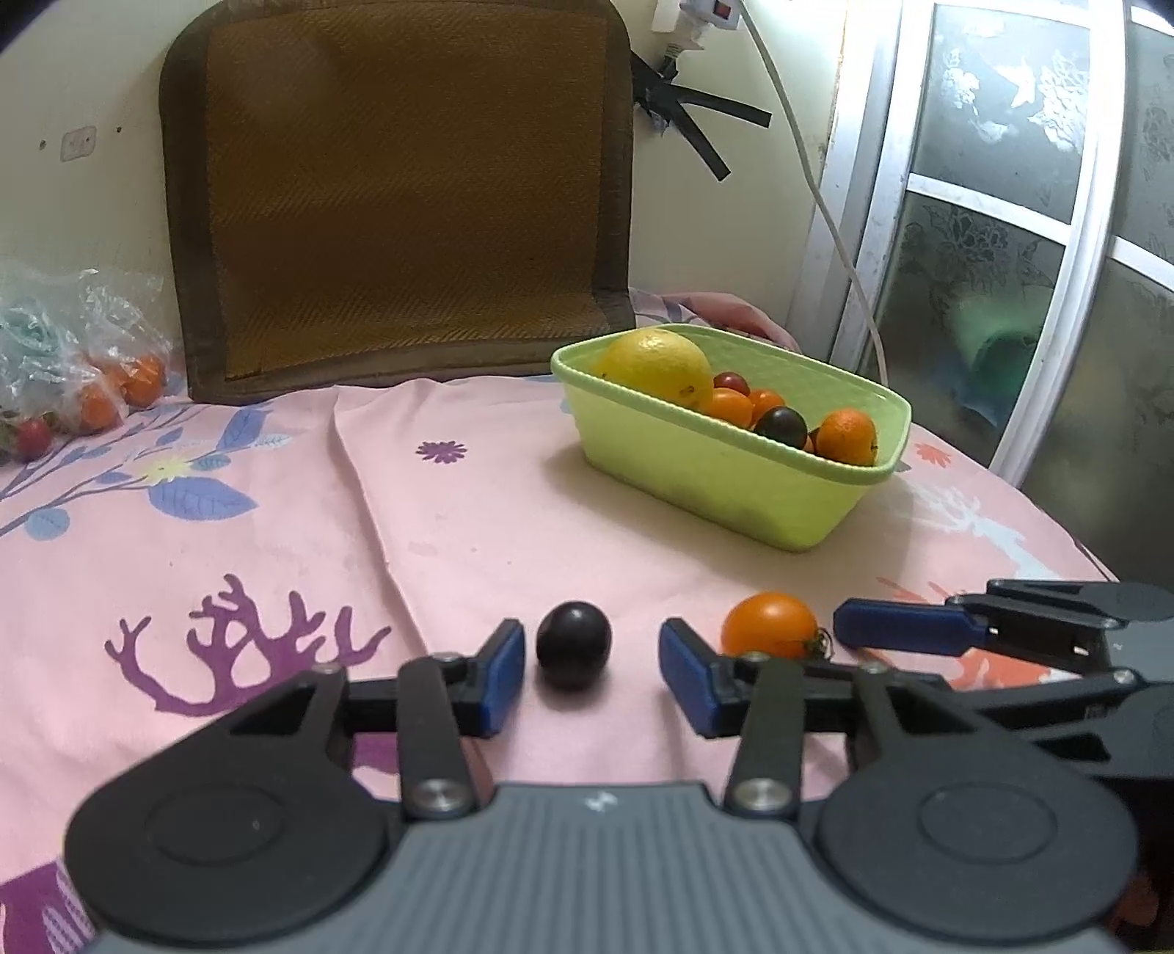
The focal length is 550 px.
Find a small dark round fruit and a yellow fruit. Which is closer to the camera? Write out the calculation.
Small dark round fruit: pixel (572, 643), depth ≈ 14.9 cm
Yellow fruit: pixel (658, 362), depth ≈ 25.2 cm
Comparison: 14.9 < 25.2
Closer to the camera: small dark round fruit
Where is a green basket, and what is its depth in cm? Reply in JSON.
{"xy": [780, 494], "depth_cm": 21.2}
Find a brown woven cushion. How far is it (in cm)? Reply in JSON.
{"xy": [401, 187], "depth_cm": 33.6}
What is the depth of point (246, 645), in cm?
14.6
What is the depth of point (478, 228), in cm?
38.1
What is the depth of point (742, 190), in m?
0.495
